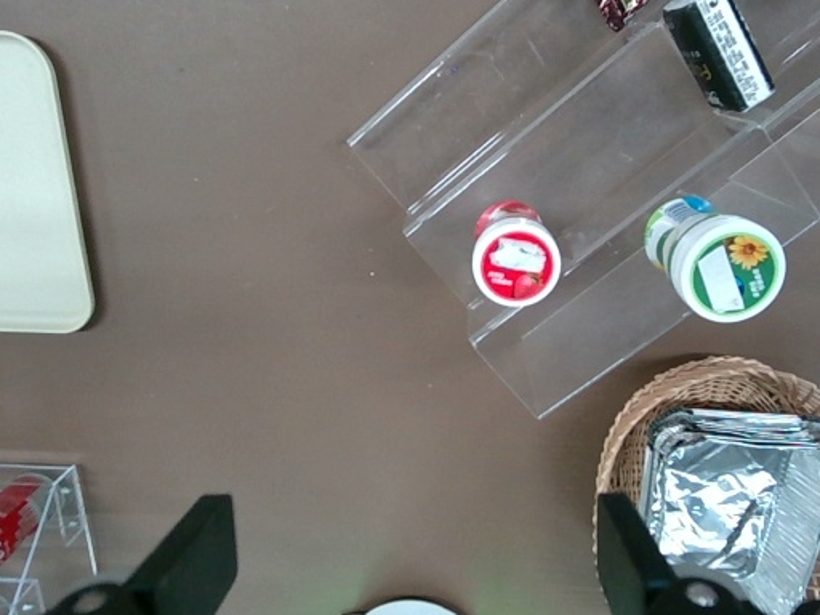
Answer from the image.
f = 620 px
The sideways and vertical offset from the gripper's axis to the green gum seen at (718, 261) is 14.2 cm to the right and 4.5 cm up.
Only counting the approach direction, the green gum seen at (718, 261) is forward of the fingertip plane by 16.8 cm.
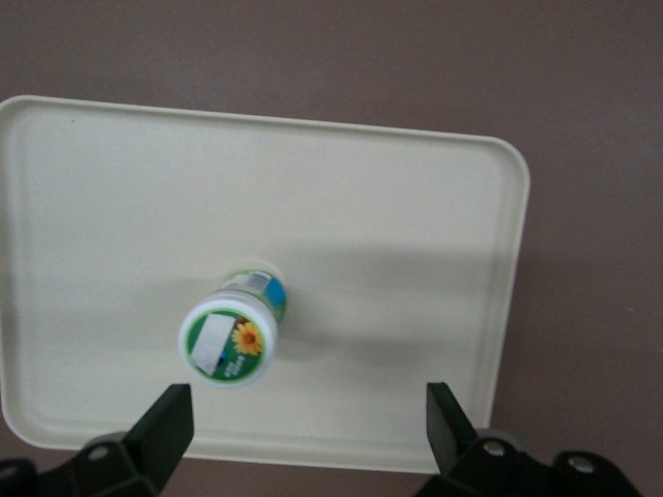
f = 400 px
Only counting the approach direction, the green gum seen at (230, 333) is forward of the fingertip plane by 6.9 cm.
